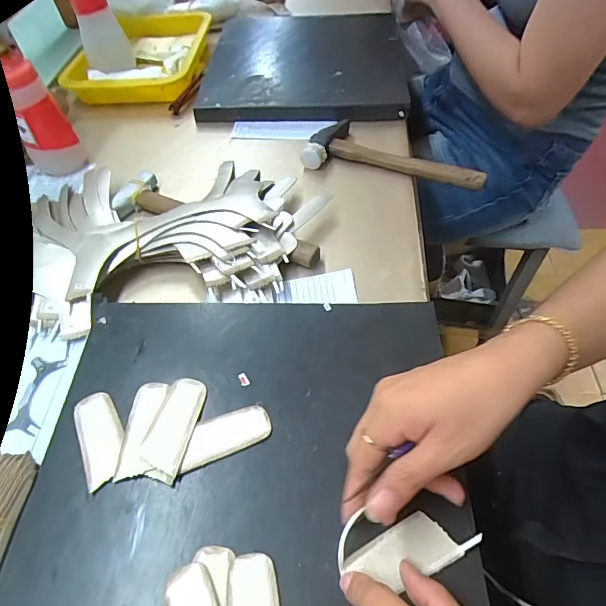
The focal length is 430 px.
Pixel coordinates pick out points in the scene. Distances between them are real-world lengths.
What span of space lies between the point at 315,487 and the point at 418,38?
918 mm

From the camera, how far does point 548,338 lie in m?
0.261

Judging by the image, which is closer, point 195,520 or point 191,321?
point 195,520

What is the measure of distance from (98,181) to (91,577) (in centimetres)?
41.0

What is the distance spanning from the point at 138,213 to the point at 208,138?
0.163m

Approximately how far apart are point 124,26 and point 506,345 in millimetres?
867

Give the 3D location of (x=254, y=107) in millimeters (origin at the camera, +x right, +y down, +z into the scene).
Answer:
(-67, -268, 592)

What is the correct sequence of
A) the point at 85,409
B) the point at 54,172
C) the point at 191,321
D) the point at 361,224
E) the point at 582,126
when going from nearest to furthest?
the point at 85,409 → the point at 191,321 → the point at 361,224 → the point at 54,172 → the point at 582,126

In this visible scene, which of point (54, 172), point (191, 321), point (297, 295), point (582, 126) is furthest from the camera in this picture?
point (582, 126)

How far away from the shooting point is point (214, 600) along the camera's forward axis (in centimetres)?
26.1

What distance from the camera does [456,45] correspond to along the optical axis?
643 millimetres

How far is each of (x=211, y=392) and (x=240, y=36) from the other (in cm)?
64.4

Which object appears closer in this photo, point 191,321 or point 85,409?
point 85,409

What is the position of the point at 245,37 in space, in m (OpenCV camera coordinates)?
(-0.097, -0.445, 0.727)

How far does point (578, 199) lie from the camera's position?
185.4 cm

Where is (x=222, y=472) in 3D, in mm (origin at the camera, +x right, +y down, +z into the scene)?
(-57, 120, 309)

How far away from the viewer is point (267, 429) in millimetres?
322

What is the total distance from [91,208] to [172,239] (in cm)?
12.6

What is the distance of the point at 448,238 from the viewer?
743 mm

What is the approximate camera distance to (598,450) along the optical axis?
14.17 inches

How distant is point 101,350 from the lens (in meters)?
0.373

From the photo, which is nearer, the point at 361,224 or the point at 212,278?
the point at 212,278

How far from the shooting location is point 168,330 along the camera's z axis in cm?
37.8
